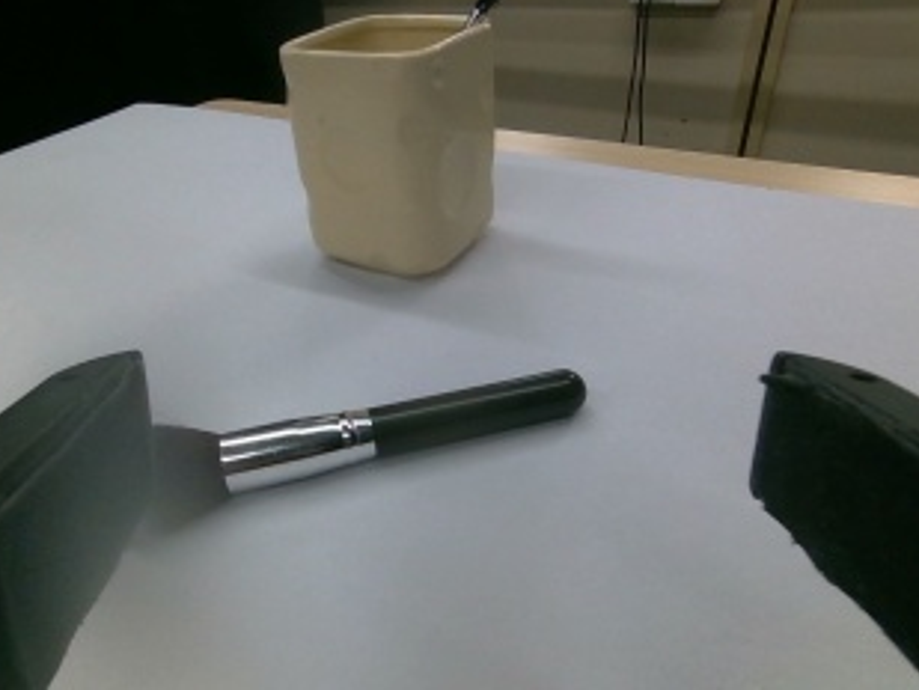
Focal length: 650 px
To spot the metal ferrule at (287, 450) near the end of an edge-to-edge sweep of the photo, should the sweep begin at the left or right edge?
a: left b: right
b
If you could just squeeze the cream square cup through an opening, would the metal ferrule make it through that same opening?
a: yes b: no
a
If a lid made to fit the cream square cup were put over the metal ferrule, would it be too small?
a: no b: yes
a
